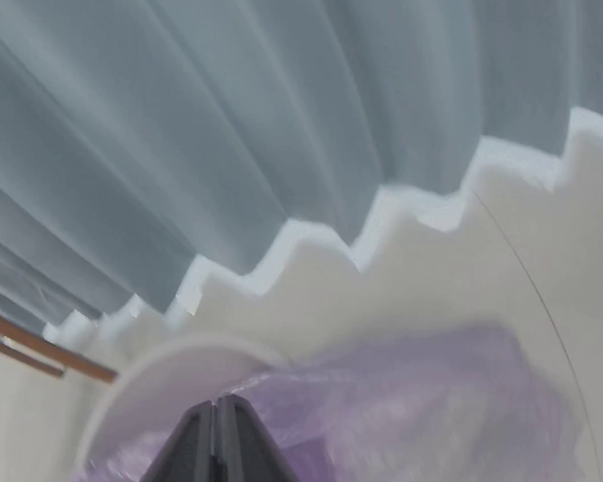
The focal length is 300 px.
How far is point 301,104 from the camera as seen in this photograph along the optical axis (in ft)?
0.967

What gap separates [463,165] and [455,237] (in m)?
0.101

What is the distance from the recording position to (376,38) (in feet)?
1.007

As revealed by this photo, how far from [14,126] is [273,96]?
35.6 centimetres

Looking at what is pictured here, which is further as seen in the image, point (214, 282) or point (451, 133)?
point (214, 282)

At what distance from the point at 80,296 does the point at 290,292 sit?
0.447 meters

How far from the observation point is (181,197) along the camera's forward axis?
1.265 ft

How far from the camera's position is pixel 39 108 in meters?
0.292

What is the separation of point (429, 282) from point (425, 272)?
0.053 feet

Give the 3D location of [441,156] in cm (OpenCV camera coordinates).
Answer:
(19.3, -11.4, 39.5)

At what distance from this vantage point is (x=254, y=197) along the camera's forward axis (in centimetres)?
46.7

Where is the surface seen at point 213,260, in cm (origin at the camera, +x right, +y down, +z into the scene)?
(-16.6, 3.7, 54.3)

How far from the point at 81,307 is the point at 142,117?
0.507 m

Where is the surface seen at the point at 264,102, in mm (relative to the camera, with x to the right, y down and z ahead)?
(-37, -160, 326)

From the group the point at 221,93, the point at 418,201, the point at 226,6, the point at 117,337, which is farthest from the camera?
the point at 117,337

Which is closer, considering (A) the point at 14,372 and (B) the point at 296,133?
(B) the point at 296,133

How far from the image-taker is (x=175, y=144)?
34.4 cm

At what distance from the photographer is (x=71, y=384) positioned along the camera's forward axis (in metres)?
0.519

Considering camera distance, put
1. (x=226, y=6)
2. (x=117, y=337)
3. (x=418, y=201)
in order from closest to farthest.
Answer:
(x=226, y=6)
(x=418, y=201)
(x=117, y=337)

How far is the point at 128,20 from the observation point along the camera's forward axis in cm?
25.4

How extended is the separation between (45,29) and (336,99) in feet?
1.089

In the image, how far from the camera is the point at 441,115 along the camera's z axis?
1.140ft
